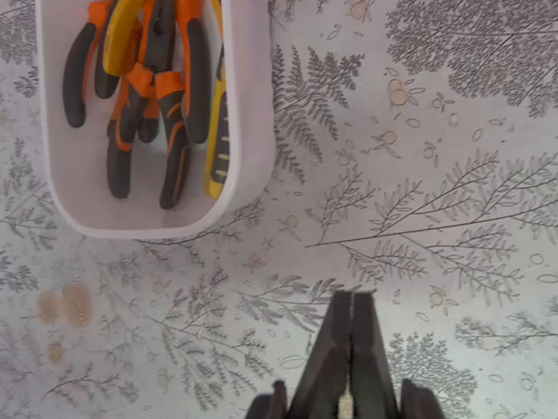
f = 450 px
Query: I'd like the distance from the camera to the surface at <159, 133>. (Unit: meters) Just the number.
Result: 0.369
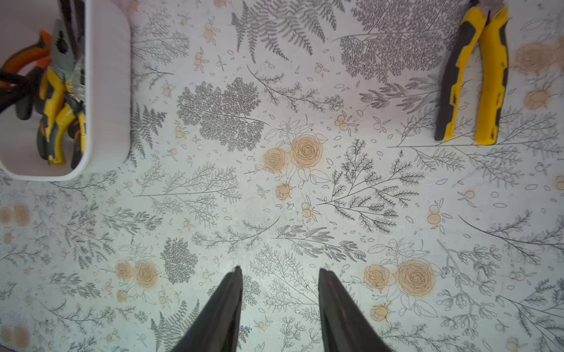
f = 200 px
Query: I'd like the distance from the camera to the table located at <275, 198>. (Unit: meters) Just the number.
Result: 0.256
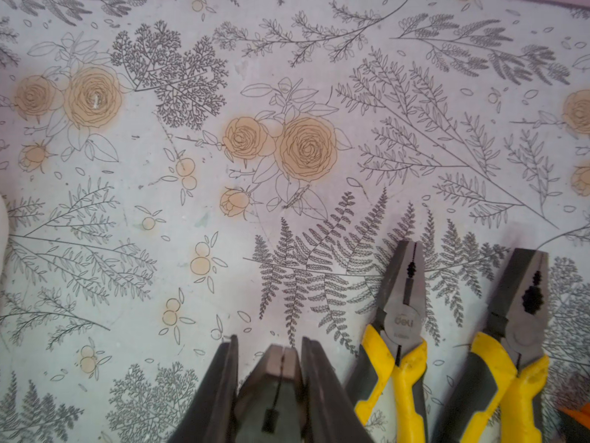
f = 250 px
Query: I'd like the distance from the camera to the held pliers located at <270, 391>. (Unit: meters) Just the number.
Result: 0.070
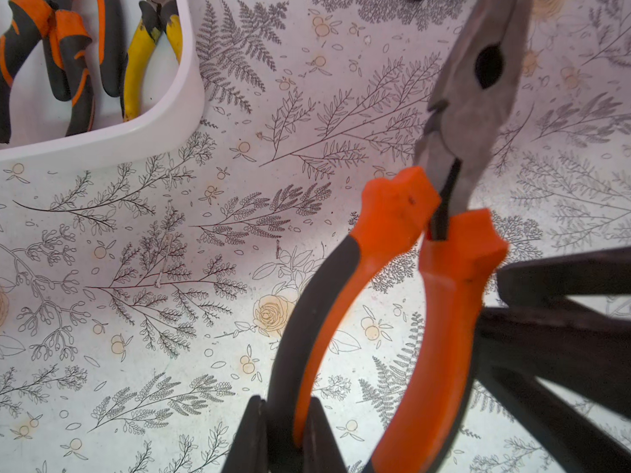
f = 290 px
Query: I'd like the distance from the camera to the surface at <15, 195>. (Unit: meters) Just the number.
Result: 0.195
